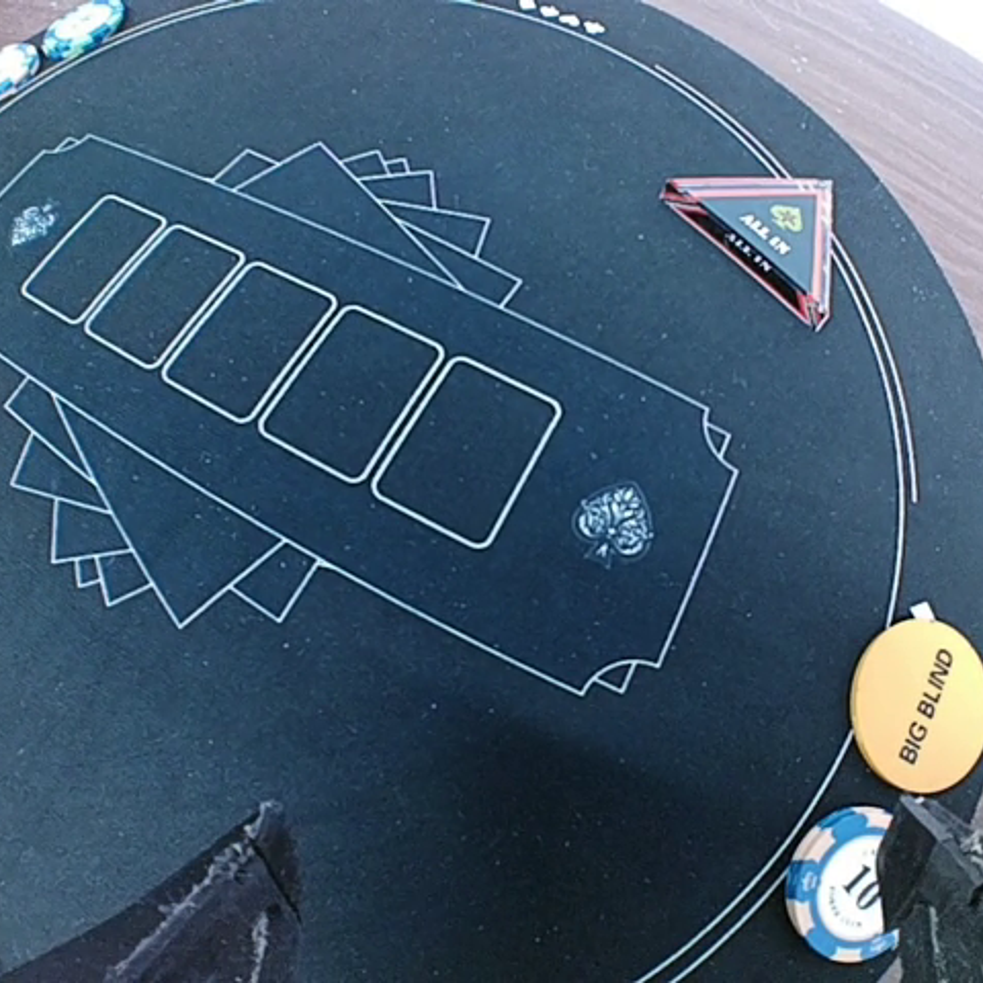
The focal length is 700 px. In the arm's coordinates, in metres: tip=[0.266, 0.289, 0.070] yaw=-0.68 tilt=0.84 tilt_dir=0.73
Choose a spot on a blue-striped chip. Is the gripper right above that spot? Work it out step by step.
Blue-striped chip: pixel (832, 891)
Going straight down, the gripper lands at: (553, 828)
Offset right in the picture: about 0.067 m
Offset up in the picture: about -0.021 m
Picture right, in the arm's axes = (cos(yaw), sin(yaw)) = (cos(-0.68), sin(-0.68)) = (0.778, -0.629)
Picture up, in the arm's axes = (-sin(yaw), cos(yaw)) = (0.629, 0.778)
Move = offset right * picture right + offset up * picture up = 0.067 * (0.778, -0.629) + (-0.021) * (0.629, 0.778) = (0.039, -0.058) m
Target = tip + move = (0.266, 0.289) + (0.039, -0.058) = (0.305, 0.231) m
Length of the move = sqrt(0.039^2 + (-0.058)^2) = 0.070 m
Lined up (within 0.02 m)? 0.070 >= 0.02, so no
